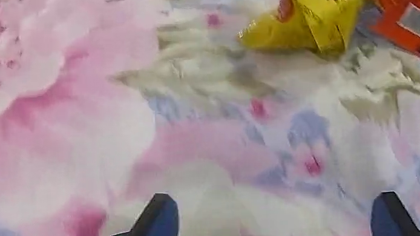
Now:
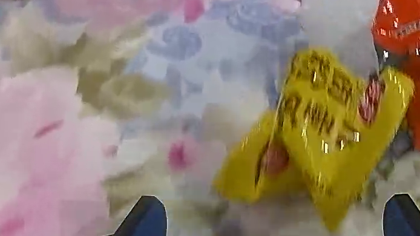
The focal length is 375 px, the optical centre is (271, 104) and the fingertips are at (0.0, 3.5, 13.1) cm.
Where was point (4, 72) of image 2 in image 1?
out of view
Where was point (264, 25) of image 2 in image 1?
out of view
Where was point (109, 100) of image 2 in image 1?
out of view
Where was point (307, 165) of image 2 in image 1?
[305, 3]
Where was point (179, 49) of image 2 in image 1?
out of view
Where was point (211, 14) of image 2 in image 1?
out of view
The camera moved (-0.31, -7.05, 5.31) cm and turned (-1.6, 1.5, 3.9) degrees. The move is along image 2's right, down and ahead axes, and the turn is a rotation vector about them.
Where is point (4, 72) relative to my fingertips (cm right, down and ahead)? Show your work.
In image 1: out of view, so can't triangulate
Depth ~ 15.9 cm
Right of the camera ~ -13.9 cm
Down from the camera ~ -1.7 cm
From the fingertips = (right, down, depth) - fingertips = (-13.9, -1.7, 15.9) - (0.0, 3.5, 13.1) = (-13.9, -5.2, 2.8) cm
If I closed now, would that point be between the fingertips? no
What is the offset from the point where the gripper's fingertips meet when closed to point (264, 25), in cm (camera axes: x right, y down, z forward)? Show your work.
In image 1: out of view, so can't triangulate
Depth ~ 21.2 cm
Right of the camera = (x - centre x) * depth / focal length = (264 - 271) * 21.2 / 375 = -0.4 cm
Down from the camera = (y - centre y) * depth / focal length = (25 - 104) * 21.2 / 375 = -4.5 cm
From the fingertips = (right, down, depth) - fingertips = (-0.4, -4.5, 21.2) - (0.0, 3.5, 13.1) = (-0.4, -8.0, 8.1) cm
If I closed now, would that point be between the fingertips? no
